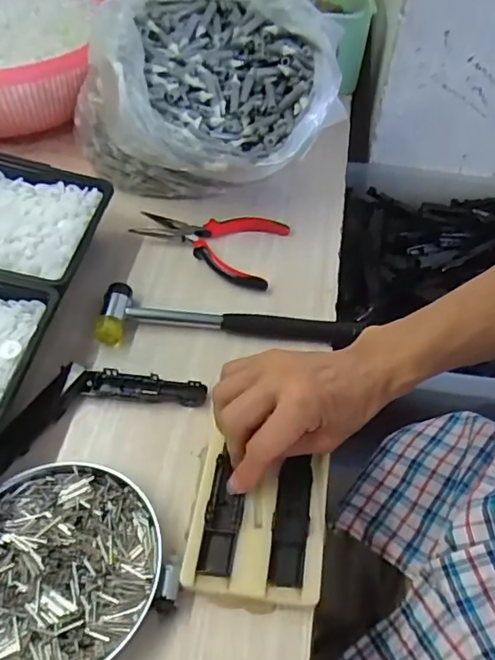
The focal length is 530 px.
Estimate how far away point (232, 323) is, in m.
0.471
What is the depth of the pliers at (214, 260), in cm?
54.4
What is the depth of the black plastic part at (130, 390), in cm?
43.9
